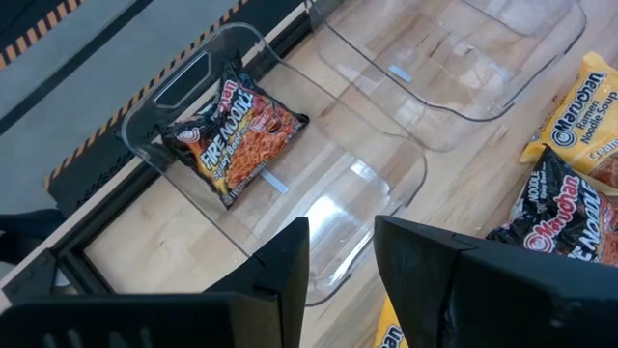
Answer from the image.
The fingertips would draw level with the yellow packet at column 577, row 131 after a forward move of 24 centimetres.
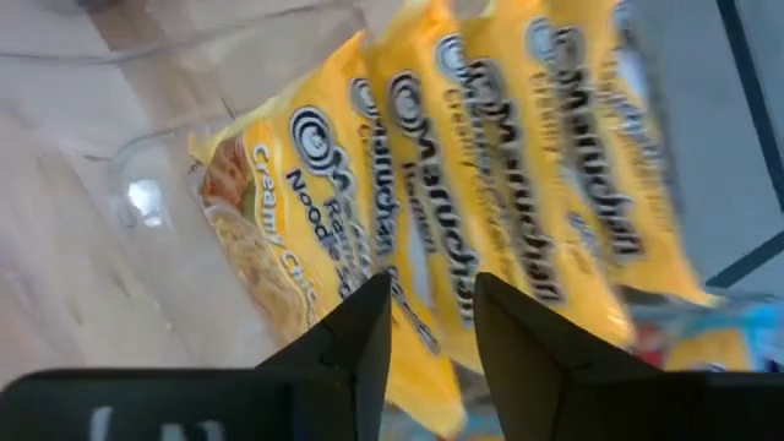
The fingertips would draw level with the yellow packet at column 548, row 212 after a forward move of 3 centimetres.
